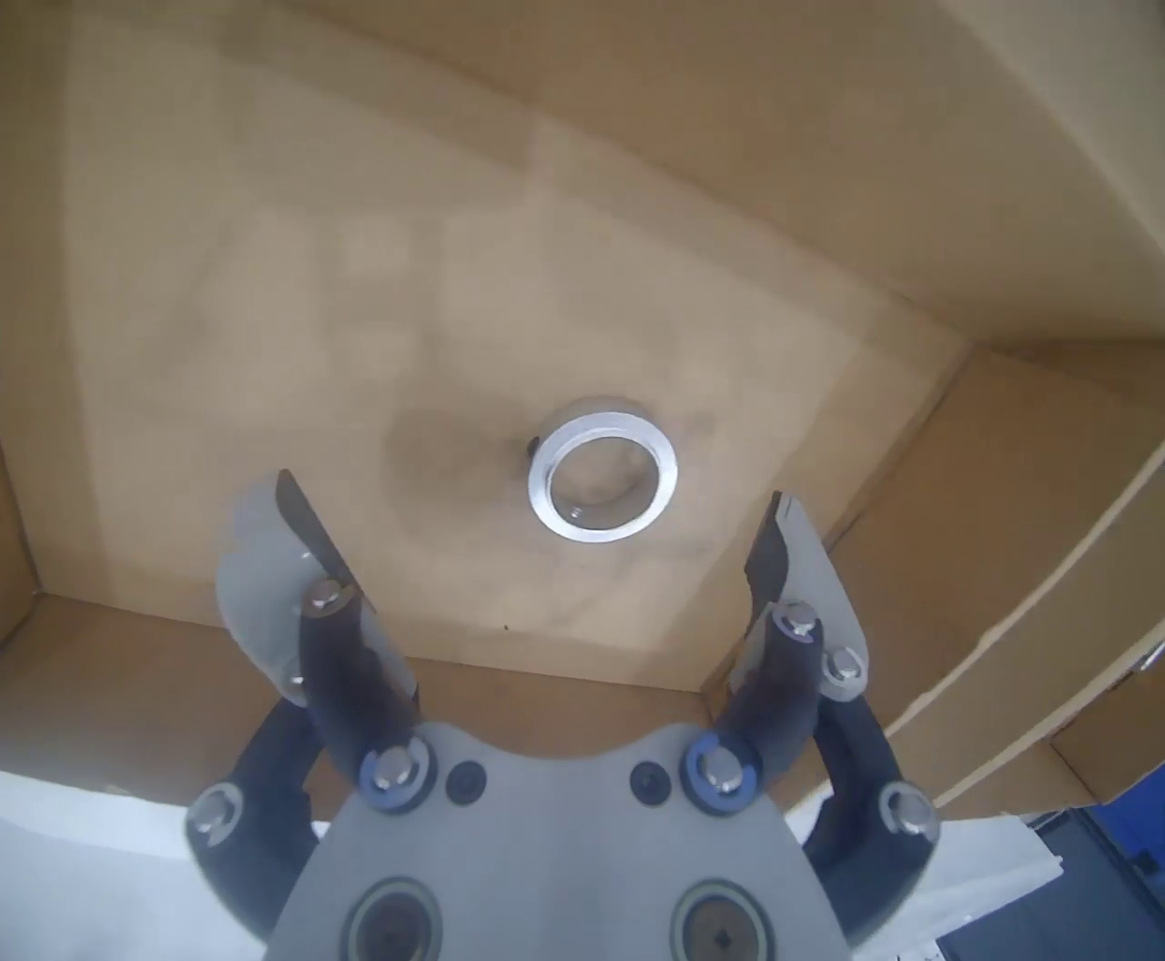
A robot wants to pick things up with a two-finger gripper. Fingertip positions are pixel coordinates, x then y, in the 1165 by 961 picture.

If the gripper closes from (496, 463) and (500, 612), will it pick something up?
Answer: No

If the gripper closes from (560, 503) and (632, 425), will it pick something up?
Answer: No

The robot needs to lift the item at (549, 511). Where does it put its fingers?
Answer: [[501, 506], [694, 429]]

